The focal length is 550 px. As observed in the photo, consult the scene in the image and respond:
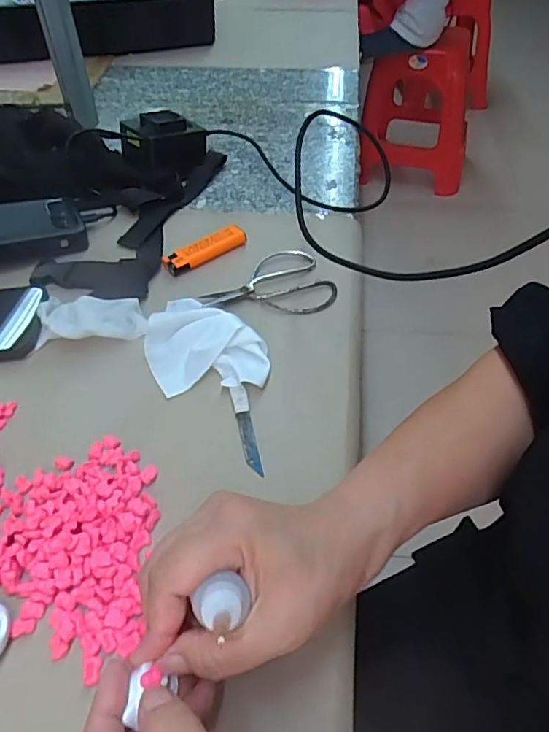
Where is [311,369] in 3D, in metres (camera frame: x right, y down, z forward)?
(0.029, 0.002, 0.422)

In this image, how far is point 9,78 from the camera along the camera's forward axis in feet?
3.150

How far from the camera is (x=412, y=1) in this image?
1537mm

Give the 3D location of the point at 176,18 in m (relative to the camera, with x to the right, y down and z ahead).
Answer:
(-0.178, -0.624, 0.923)

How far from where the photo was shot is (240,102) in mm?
801

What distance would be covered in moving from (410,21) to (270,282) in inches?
59.96

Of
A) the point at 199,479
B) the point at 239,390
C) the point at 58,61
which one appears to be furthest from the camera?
the point at 58,61

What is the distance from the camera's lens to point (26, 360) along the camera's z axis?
0.436 m

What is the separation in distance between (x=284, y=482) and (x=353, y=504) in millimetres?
74

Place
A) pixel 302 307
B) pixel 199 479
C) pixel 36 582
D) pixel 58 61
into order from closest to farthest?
1. pixel 36 582
2. pixel 199 479
3. pixel 302 307
4. pixel 58 61

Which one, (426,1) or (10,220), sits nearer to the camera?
(10,220)

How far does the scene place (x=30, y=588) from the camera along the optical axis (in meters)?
0.314

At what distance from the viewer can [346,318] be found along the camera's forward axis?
0.451m

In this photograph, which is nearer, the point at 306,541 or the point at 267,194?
the point at 306,541

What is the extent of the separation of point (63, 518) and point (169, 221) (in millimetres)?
323

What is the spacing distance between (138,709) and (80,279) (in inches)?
13.91

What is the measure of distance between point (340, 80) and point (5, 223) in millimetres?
586

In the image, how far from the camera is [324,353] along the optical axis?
43.2cm

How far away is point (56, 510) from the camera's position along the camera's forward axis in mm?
331

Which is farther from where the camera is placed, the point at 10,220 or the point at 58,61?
the point at 58,61

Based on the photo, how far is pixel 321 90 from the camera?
83.2cm

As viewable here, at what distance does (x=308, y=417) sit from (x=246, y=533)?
5.84 inches

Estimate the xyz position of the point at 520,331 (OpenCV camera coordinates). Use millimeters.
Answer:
(161, -23, 352)
